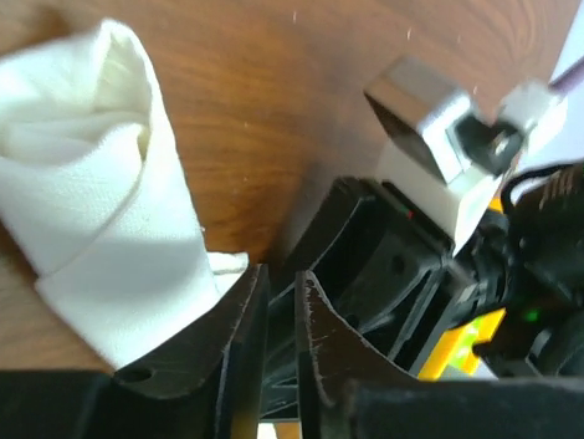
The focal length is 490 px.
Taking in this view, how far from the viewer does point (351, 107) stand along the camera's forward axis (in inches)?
10.20

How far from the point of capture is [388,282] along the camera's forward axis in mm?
199

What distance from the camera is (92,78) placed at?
0.414 ft

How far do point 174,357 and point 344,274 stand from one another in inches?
6.01

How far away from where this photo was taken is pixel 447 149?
0.181 metres

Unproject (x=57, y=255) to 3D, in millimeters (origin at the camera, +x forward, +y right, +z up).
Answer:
(138, -66, -10)

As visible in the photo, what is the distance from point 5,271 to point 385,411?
139 mm

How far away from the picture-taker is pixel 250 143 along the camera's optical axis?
0.669 ft

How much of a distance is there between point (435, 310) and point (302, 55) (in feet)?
0.412

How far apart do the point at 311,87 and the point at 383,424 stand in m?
0.205

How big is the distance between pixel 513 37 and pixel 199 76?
402mm

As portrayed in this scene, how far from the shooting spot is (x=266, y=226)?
240 mm

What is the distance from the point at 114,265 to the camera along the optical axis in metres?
0.149

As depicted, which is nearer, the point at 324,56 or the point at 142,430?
the point at 142,430

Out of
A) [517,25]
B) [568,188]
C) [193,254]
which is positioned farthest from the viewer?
[517,25]

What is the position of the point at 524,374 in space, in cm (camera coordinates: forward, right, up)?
(25.9, 12.6, -8.4)

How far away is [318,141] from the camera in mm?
246

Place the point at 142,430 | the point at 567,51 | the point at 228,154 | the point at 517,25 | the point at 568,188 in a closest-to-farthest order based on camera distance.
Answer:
1. the point at 142,430
2. the point at 228,154
3. the point at 568,188
4. the point at 517,25
5. the point at 567,51

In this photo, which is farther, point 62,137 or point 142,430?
point 62,137

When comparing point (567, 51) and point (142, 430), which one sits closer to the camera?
point (142, 430)

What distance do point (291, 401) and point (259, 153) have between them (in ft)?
0.381

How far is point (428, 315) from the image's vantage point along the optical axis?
0.704 ft

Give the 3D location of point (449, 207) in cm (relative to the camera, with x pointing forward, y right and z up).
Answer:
(19.9, 6.5, 0.5)
